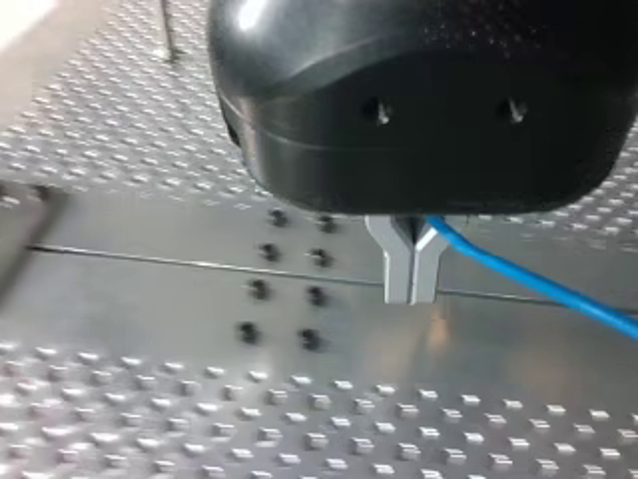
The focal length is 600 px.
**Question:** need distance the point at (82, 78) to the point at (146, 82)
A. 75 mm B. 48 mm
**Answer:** B

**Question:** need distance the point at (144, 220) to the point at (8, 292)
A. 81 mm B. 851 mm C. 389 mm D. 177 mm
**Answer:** A

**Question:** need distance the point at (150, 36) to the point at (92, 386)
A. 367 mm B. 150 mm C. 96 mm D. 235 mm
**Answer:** A

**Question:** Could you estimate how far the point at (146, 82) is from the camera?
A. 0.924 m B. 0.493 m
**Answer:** B

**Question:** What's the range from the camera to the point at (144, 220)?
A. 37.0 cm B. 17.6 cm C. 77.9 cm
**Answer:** A

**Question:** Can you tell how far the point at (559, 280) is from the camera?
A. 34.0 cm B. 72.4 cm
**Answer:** A

